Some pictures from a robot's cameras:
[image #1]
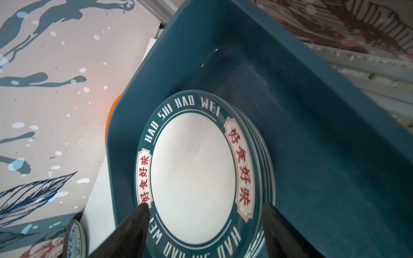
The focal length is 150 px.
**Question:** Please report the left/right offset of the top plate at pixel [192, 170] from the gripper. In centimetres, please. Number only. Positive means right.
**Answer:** -1.4

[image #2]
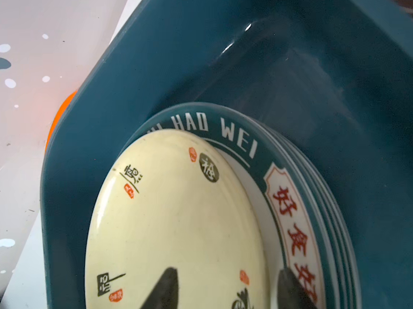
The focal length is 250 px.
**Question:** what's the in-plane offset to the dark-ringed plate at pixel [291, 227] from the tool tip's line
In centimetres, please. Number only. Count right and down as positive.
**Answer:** 2.9, -0.7

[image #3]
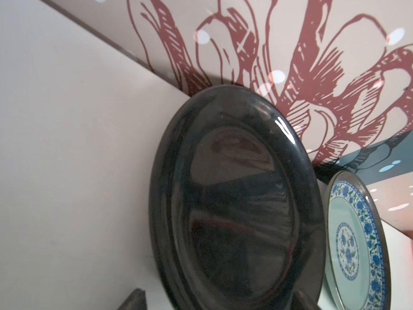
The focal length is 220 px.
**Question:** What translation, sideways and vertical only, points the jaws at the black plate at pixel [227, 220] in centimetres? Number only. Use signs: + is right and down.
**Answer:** 0.8, -0.5

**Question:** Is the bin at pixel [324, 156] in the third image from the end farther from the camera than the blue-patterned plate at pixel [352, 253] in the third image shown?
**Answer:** No

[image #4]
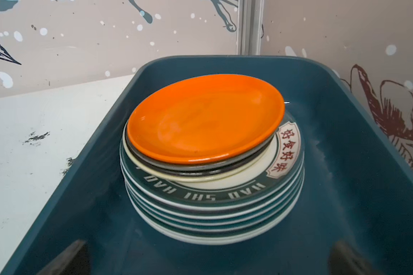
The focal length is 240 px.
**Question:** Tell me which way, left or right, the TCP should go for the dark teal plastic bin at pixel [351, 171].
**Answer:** right

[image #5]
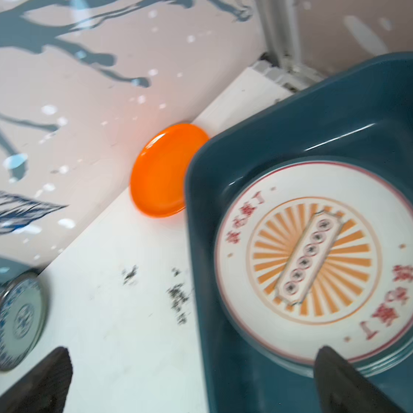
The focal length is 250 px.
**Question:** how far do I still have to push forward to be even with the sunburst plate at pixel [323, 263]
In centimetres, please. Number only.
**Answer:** 12.2

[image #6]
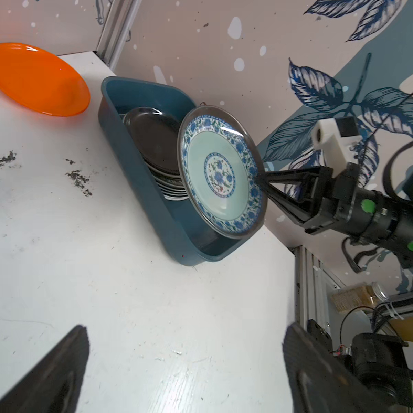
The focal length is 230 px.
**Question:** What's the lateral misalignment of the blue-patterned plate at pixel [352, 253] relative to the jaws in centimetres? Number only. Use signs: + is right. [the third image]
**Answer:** 15.0

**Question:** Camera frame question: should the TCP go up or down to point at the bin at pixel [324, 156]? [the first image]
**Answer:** up

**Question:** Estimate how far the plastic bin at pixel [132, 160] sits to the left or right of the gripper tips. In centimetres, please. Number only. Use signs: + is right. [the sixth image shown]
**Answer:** -8.0

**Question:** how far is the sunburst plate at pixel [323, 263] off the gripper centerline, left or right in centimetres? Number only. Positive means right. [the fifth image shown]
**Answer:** 12.1

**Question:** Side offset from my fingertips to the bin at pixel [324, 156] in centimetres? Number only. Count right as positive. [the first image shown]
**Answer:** 10.3

